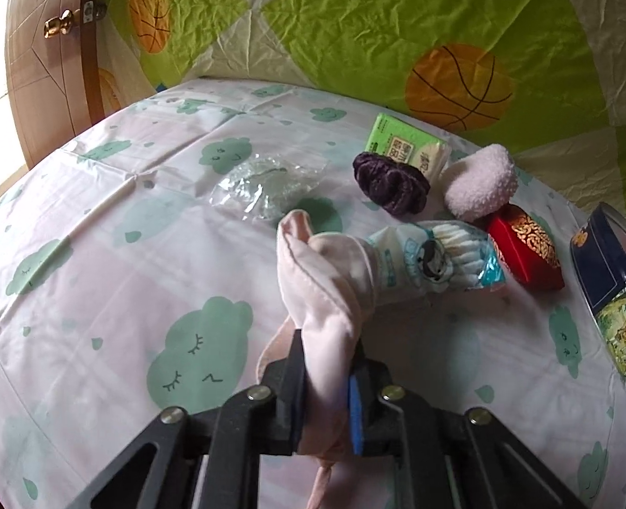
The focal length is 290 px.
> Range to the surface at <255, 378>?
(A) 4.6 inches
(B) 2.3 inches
(A)
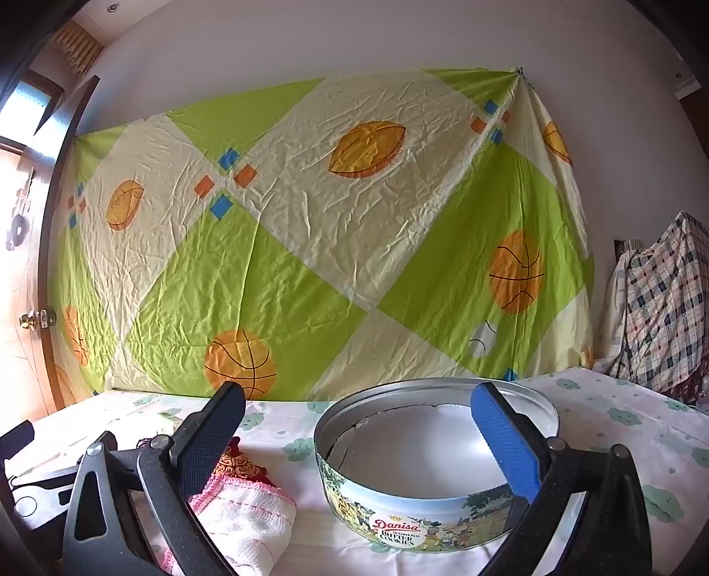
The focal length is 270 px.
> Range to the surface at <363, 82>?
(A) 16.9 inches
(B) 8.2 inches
(A)
